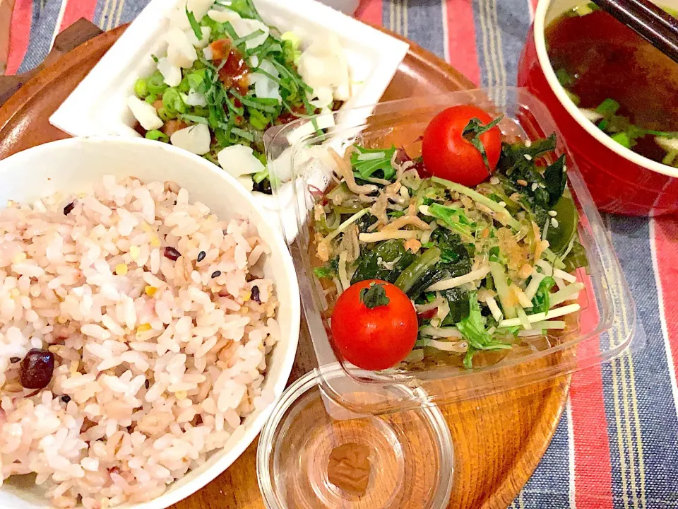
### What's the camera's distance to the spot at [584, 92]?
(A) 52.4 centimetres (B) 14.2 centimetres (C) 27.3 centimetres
C

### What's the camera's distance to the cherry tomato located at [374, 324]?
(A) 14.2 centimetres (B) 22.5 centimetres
B

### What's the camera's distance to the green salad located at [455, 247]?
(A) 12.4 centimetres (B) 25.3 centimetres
B

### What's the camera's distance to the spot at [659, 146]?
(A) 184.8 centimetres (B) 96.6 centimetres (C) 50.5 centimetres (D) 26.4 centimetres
D

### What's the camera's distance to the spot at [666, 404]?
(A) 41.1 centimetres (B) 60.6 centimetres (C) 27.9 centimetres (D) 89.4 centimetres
C

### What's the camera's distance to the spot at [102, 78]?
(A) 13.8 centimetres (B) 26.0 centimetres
B

